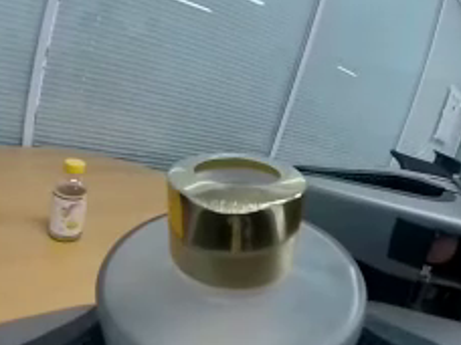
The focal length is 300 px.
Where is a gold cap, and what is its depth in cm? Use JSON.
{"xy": [235, 206], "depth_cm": 5.0}
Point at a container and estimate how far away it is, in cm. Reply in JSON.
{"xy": [231, 305], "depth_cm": 5.8}
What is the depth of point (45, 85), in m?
0.985
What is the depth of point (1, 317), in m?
0.351
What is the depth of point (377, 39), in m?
1.615
